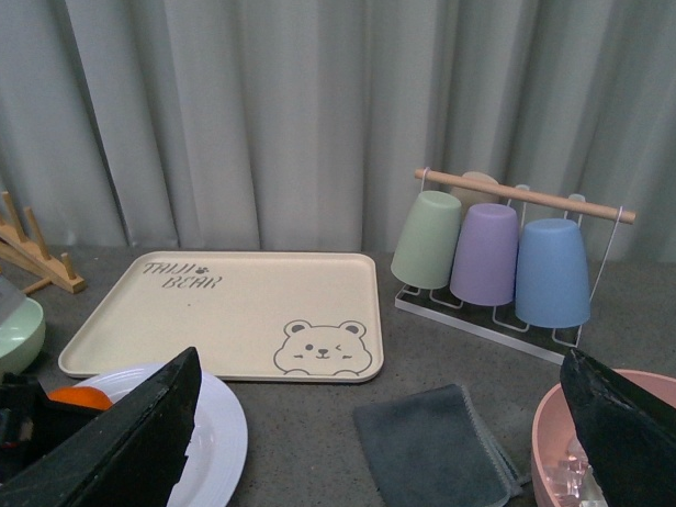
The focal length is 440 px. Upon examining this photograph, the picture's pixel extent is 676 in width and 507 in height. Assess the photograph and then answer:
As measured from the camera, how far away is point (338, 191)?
710 millimetres

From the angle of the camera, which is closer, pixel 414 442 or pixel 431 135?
pixel 414 442

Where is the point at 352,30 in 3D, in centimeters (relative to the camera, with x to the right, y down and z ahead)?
(2.0, -30.6, 60.0)

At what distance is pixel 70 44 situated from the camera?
0.628 m

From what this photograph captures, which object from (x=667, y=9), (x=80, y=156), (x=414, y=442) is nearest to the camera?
(x=414, y=442)

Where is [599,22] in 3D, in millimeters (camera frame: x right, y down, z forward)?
(347, -306, 580)

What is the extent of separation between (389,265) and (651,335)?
14.73 inches

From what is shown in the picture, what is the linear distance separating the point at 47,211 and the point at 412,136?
0.624 m

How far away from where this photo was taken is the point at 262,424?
44.4cm

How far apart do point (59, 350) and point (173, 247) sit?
279mm

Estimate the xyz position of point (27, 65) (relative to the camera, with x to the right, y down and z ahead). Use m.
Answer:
(-0.439, -0.267, 0.615)

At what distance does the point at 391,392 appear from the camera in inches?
18.97

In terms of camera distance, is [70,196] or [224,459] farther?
[70,196]

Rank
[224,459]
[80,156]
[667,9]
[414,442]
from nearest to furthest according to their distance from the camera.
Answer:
1. [224,459]
2. [414,442]
3. [667,9]
4. [80,156]

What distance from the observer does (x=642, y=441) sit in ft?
0.252

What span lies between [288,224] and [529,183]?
1.330ft

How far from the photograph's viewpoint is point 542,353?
531 millimetres

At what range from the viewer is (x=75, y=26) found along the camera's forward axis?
0.580 meters

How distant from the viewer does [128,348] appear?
0.542 metres

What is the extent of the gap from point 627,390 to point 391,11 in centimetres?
62.6

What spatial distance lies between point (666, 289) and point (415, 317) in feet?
1.320

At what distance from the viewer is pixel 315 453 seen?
413mm

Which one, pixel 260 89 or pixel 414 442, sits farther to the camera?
pixel 260 89
